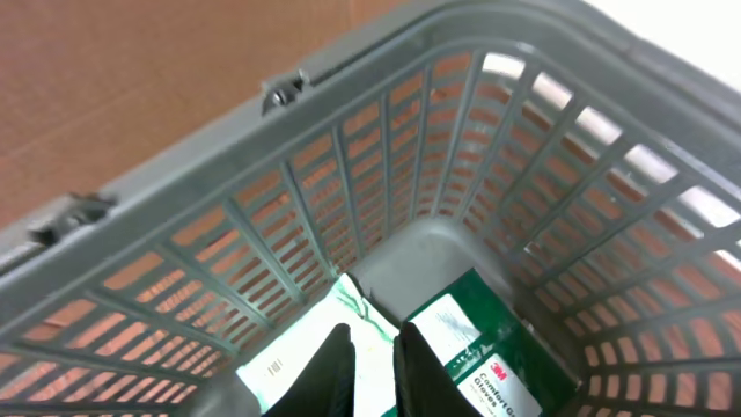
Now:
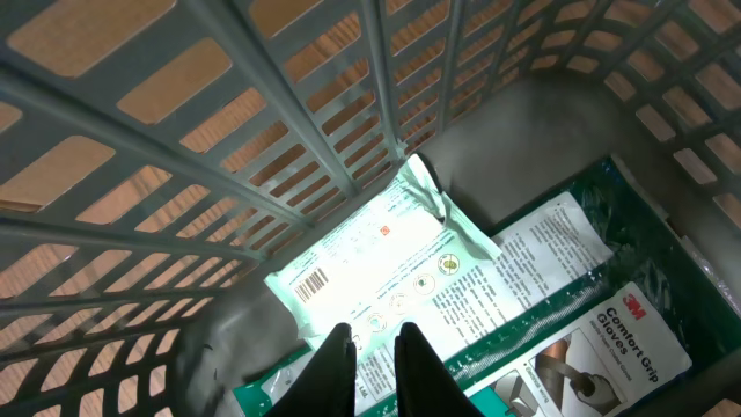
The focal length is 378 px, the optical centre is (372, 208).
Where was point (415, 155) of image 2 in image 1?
[344, 274]
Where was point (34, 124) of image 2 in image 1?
[163, 265]
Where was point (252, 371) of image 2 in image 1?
out of view
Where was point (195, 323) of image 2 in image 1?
[179, 410]
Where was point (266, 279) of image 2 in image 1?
[238, 370]
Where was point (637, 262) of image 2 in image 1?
[498, 339]
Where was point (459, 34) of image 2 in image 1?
[352, 208]
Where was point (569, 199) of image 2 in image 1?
[449, 299]
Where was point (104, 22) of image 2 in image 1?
[199, 229]
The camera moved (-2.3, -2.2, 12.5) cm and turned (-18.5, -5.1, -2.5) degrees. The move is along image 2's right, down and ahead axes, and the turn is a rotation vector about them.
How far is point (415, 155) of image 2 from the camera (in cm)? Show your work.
Same point in image 1: (344, 274)
Lens distortion: small
Without the rotation = (344, 274) rotated by (18.5, 5.1, 2.5) degrees = (378, 150)
Shift in x = 378 - 415 = -37 px
Pixels from centre = 378 - 372 = 6 px
Depth = (focal length * move right - pixels from centre * move ahead) / shift = (378 * (-2.3) - 6 * 12.5) / (-37) = (-869.4 - 75) / (-37) = -944.4 / (-37) = 25.5 cm
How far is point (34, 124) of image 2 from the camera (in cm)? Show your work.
Same point in image 1: (163, 265)
Lens distortion: small
Without the rotation = (163, 265) rotated by (18.5, 5.1, 2.5) degrees = (204, 134)
Shift in x = 204 - 34 = 170 px
Pixels from centre = 204 - 372 = -168 px
Depth = (focal length * move right - pixels from centre * move ahead) / shift = (378 * (-2.3) - (-168) * 12.5) / 170 = (-869.4 - (-2100)) / 170 = 1230.6 / 170 = 7.2 cm
